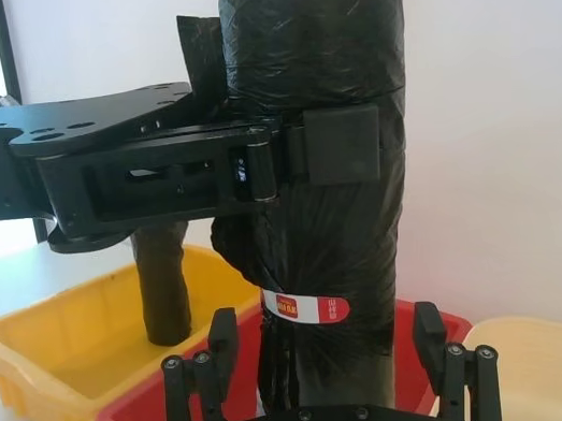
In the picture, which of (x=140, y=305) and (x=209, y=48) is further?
(x=140, y=305)

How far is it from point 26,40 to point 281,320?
82.1cm

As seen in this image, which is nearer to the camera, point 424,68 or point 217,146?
point 217,146

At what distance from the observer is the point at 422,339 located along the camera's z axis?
0.153 metres

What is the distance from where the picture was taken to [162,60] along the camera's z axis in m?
0.587

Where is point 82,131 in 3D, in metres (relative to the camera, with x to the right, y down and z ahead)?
(-0.043, -0.017, 0.095)

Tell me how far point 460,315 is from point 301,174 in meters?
0.401

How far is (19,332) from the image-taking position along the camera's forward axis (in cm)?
38.6

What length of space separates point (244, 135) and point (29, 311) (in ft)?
1.267

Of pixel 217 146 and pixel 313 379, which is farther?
pixel 313 379

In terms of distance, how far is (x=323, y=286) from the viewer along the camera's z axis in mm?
124

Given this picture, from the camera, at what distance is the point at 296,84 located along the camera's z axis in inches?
4.15

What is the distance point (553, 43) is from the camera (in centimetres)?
32.4

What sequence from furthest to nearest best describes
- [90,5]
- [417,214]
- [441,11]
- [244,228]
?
[90,5], [417,214], [441,11], [244,228]

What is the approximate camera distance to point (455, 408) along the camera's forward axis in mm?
123

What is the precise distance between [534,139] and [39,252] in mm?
700

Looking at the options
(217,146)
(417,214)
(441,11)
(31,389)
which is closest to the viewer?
(217,146)

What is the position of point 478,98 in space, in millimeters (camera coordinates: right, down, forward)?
(178, -101, 371)

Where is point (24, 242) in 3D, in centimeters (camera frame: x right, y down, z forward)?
(-49.5, 6.2, 84.0)

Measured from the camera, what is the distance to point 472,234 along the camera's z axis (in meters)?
0.411

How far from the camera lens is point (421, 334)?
155 millimetres

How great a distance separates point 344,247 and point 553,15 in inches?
12.73

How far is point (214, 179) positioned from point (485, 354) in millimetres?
110
